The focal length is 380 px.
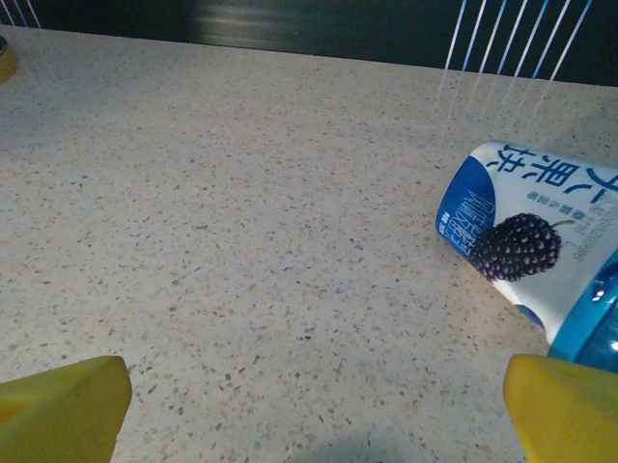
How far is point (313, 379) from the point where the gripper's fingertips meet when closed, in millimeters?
93

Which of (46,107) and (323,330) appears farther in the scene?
(46,107)

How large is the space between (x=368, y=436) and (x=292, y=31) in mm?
410

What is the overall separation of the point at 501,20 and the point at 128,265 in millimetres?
407

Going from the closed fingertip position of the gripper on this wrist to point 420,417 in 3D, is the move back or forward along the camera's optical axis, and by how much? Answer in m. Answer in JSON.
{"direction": "forward", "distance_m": 0.075}

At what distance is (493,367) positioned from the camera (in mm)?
184

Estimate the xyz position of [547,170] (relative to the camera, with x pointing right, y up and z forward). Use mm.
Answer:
(111, 31, 176)

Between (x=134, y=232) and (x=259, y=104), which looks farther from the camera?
(x=259, y=104)

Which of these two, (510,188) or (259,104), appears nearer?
(510,188)

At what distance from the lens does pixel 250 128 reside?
0.325m

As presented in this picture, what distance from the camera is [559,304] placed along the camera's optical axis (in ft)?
0.526

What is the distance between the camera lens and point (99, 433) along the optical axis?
82mm

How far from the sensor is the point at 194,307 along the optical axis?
0.672 feet

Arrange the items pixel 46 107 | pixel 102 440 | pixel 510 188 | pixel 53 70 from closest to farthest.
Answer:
pixel 102 440
pixel 510 188
pixel 46 107
pixel 53 70

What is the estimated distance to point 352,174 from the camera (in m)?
0.285

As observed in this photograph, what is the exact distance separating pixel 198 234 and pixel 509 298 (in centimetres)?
18.2

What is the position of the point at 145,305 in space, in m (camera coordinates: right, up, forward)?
(-0.090, -0.038, 0.205)

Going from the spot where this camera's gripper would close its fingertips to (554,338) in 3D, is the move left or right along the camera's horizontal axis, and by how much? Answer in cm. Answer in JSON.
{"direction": "right", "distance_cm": 10.4}

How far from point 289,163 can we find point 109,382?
22.8 cm

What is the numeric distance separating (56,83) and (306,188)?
29.8 centimetres

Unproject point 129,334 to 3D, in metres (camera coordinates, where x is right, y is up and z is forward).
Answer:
(-0.093, -0.051, 0.193)

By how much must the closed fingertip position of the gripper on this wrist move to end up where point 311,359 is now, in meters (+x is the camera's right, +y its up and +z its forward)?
(-0.001, -0.027, 0.093)

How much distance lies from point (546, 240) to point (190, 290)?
0.590ft

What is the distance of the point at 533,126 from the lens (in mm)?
337

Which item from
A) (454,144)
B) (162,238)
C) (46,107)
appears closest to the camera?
(162,238)

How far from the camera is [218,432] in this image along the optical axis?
163mm

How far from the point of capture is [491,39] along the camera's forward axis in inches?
15.20
